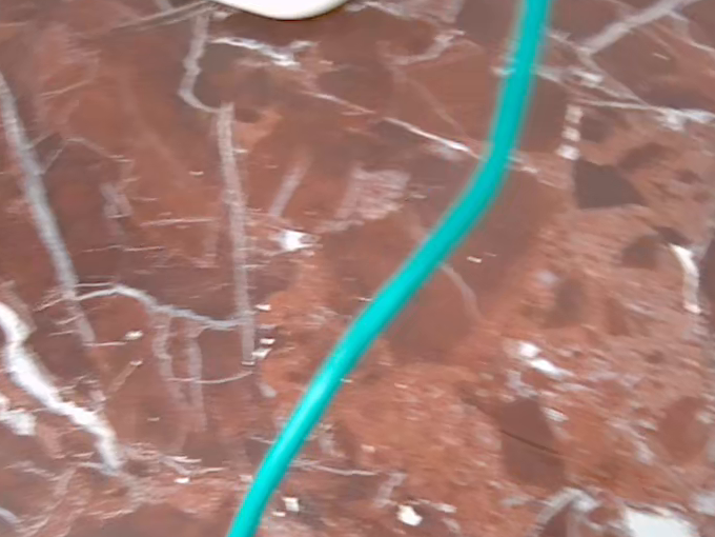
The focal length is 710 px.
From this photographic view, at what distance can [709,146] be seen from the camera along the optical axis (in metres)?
0.305

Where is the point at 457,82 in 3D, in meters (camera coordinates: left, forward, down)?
(-0.044, 0.346, -0.079)

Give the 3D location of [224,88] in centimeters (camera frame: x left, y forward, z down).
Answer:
(7.1, 37.0, -8.5)

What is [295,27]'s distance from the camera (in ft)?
1.264

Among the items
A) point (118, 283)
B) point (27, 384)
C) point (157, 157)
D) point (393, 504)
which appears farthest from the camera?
point (157, 157)

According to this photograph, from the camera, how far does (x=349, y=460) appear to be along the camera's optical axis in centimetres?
25.6

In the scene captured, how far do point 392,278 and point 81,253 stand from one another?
149 mm

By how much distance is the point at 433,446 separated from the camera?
254 millimetres

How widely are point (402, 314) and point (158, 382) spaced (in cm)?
10.3

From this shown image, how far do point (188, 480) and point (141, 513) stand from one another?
0.021 metres

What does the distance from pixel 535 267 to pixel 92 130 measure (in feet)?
0.773

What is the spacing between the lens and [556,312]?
0.905 ft

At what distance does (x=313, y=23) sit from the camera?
384 mm

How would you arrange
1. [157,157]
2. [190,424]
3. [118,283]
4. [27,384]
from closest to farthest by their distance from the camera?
[190,424]
[27,384]
[118,283]
[157,157]

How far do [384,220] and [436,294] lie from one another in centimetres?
4.2

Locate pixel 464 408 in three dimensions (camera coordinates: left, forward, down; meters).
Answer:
(-0.037, 0.261, 0.049)

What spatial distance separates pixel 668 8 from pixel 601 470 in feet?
0.690

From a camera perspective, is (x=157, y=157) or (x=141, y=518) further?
(x=157, y=157)

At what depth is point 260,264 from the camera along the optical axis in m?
0.308

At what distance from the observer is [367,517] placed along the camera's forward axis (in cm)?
24.4

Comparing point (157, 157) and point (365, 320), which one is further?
point (157, 157)

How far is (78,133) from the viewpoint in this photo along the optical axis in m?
0.371

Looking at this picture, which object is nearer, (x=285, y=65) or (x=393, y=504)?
(x=393, y=504)
